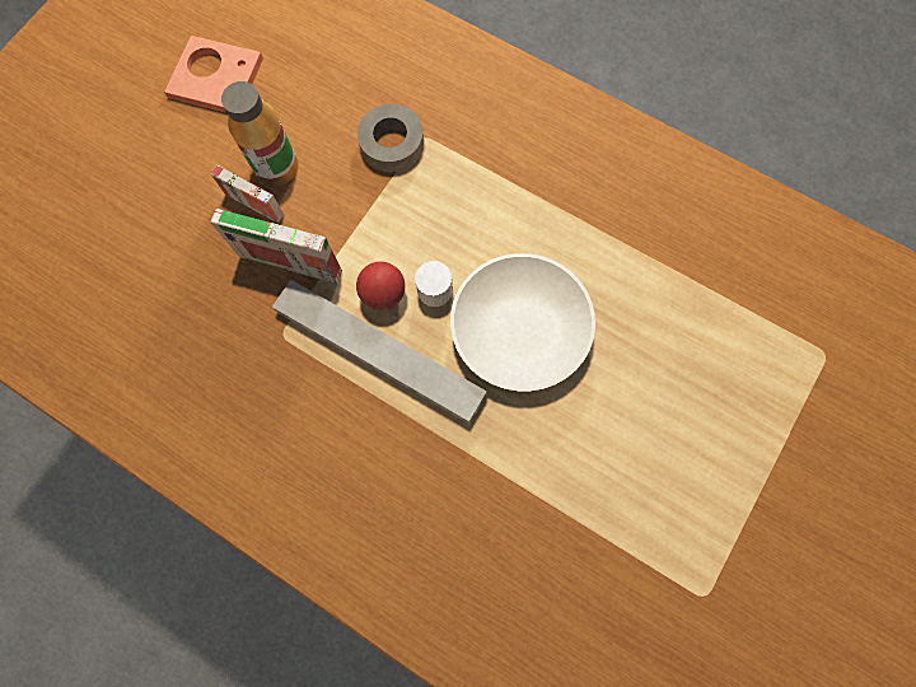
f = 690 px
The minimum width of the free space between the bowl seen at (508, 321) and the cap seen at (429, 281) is 0.007 m.
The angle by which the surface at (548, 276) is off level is 43°.
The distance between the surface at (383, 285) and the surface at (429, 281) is 0.040 m.
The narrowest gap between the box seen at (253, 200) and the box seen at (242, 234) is 0.029 m.
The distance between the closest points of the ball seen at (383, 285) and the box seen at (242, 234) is 0.022 m.
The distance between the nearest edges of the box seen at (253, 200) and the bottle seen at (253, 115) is 0.017 m.
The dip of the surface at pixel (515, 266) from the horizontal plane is 48°.
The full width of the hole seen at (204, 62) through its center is 0.034 m.
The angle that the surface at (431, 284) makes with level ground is 0°.
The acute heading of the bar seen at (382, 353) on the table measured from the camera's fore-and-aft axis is 55°.
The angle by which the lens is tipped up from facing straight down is 16°.
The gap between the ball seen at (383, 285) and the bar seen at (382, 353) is 0.012 m.
